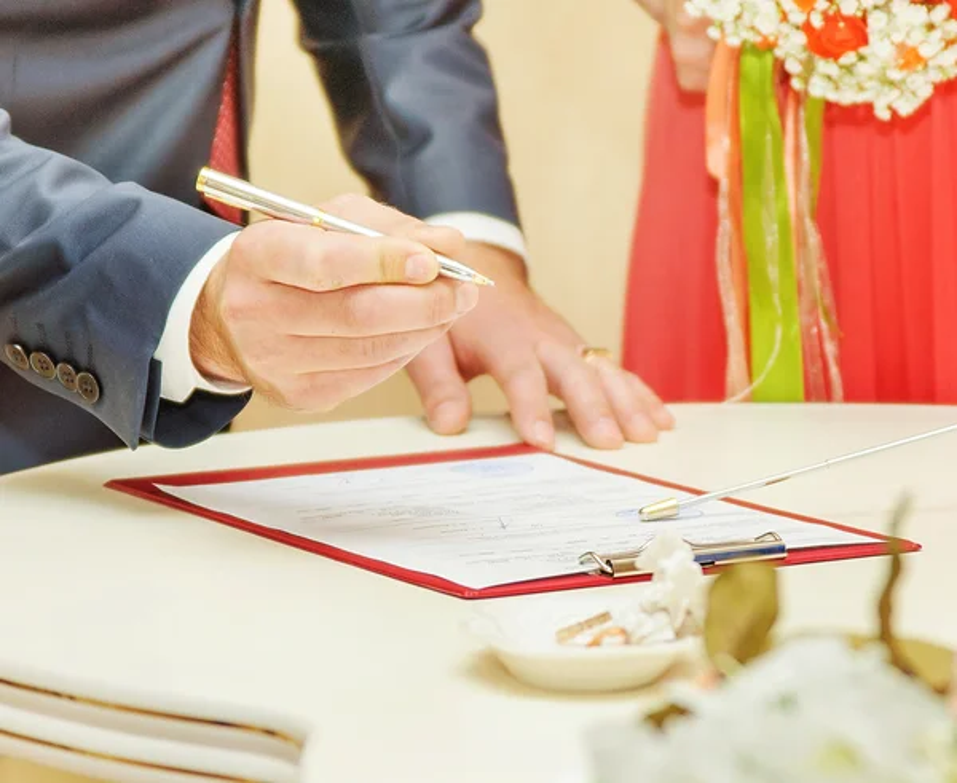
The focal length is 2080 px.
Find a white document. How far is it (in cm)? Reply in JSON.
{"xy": [484, 519], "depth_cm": 96.1}
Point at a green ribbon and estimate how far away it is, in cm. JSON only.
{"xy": [767, 235], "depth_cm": 129.0}
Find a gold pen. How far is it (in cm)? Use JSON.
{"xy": [305, 216], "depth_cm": 94.8}
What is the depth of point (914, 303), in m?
1.35
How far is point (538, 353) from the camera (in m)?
1.25
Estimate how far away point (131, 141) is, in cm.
131.7
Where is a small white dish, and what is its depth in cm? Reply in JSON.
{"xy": [568, 661], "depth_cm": 72.2}
